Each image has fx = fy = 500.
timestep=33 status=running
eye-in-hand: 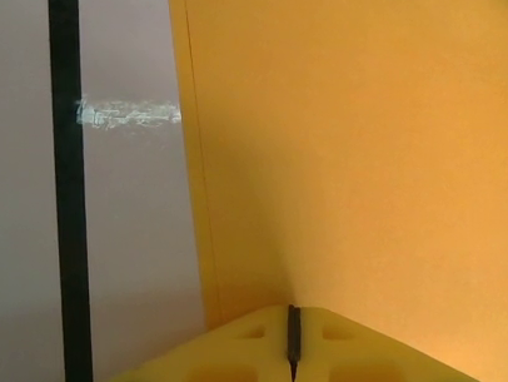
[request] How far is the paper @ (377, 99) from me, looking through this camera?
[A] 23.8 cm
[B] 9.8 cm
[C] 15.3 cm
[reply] [B]
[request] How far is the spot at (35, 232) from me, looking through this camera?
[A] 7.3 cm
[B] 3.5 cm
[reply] [A]
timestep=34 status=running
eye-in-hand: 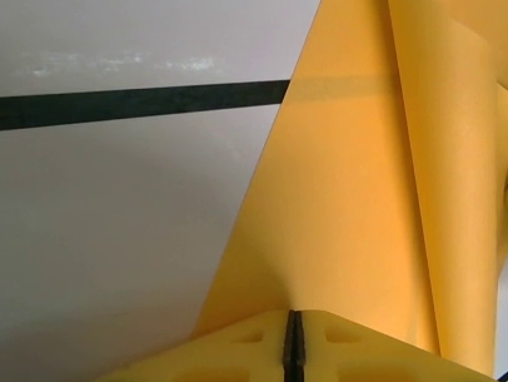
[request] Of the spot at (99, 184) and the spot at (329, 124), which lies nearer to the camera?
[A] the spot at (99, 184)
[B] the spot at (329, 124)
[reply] [A]
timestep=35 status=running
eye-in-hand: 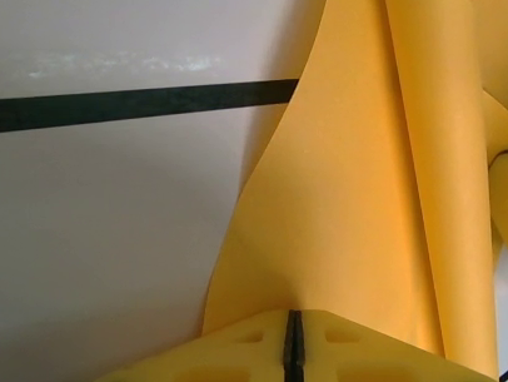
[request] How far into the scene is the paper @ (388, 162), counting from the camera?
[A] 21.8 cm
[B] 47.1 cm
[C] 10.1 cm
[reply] [C]
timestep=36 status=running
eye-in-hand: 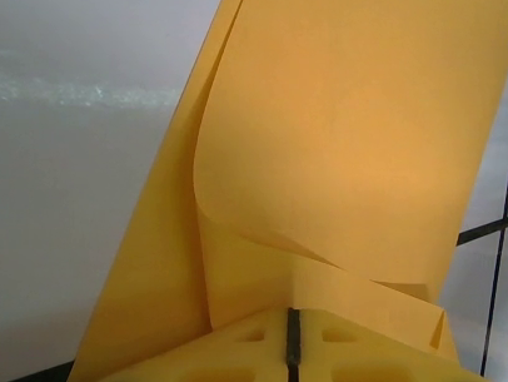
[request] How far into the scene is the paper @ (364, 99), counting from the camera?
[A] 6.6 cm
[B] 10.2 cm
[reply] [B]
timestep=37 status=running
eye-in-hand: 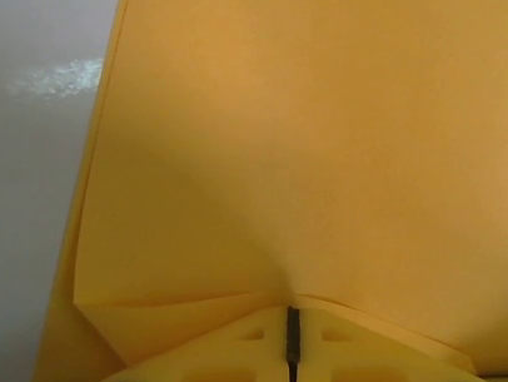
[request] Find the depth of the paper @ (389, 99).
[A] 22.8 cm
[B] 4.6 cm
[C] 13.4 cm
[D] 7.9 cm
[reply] [D]
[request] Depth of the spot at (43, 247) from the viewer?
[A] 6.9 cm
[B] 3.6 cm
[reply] [A]
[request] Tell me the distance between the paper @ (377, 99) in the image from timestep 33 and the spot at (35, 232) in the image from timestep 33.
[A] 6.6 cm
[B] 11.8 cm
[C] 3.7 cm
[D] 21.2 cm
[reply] [A]
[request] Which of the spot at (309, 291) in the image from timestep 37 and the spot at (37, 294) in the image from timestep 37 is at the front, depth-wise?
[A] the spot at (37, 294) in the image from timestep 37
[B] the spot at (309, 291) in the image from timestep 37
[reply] [A]
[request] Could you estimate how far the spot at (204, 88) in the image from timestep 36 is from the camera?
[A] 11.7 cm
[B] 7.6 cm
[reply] [B]
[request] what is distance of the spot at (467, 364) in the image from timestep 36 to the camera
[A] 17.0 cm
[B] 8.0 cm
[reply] [A]
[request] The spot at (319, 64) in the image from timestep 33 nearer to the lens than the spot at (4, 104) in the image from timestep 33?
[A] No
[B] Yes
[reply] [A]
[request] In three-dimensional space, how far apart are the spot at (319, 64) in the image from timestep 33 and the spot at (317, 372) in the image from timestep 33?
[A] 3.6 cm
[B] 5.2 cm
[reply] [B]
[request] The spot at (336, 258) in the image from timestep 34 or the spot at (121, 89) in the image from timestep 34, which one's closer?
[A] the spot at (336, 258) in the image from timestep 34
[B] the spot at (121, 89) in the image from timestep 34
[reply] [B]
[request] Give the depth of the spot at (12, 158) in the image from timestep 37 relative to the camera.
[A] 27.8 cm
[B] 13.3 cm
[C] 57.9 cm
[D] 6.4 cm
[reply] [D]
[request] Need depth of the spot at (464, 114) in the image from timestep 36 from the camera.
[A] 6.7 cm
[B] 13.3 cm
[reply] [B]
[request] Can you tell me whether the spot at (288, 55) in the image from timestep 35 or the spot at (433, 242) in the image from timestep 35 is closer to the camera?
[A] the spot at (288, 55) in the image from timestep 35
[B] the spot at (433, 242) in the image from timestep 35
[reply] [A]
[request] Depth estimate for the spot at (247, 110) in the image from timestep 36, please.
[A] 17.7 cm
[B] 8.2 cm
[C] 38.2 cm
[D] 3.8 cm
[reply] [B]
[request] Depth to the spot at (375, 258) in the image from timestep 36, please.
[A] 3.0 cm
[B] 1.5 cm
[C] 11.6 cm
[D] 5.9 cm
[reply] [C]
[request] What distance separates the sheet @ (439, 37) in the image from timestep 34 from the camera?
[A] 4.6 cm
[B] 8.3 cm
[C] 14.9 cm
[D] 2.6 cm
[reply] [B]
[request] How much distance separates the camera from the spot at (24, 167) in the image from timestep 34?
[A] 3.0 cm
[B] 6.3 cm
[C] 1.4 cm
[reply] [B]
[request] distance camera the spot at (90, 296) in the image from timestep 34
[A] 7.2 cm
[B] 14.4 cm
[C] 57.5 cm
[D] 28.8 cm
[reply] [A]
